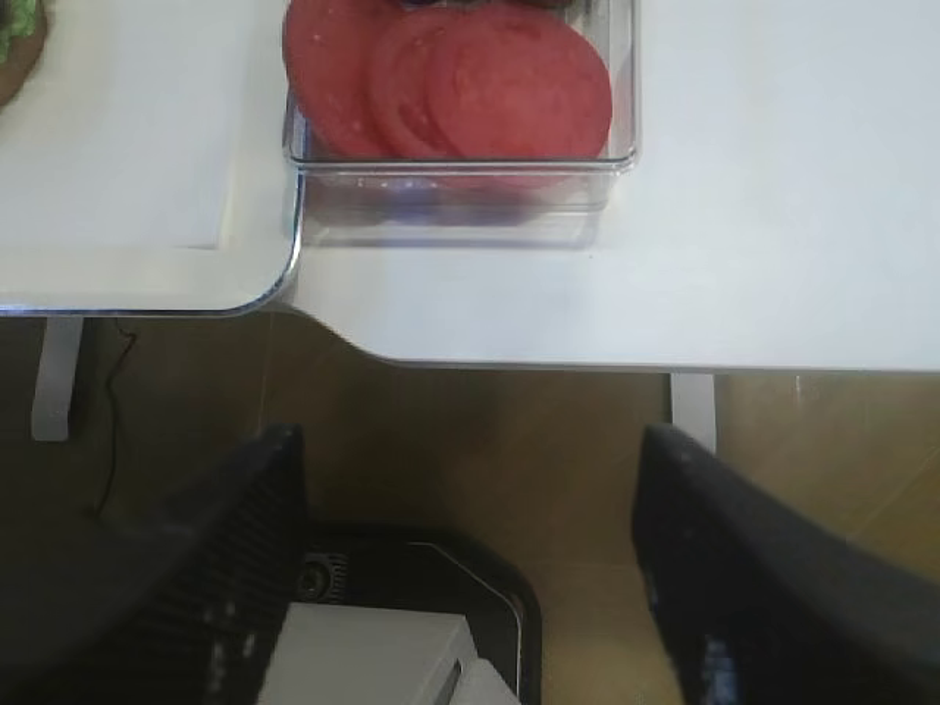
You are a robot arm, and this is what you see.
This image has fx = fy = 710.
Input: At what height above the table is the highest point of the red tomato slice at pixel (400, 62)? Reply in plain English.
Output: It reaches 4.0 cm.
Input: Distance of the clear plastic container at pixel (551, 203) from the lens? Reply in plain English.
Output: Roughly 30.3 cm from the viewpoint.
